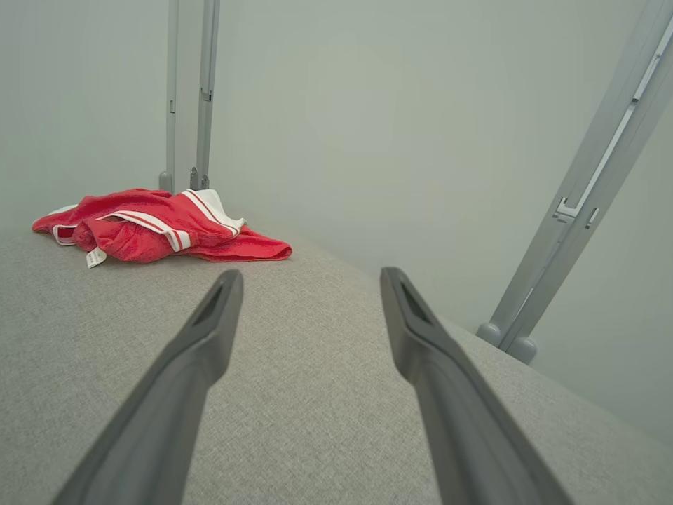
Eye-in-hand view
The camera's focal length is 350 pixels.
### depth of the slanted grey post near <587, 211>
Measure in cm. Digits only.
58.7

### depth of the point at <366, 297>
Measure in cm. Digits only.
42.8

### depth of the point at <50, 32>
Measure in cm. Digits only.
68.4

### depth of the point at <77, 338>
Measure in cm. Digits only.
26.5

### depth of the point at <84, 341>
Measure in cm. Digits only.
26.4

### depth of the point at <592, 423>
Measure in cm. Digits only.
33.3

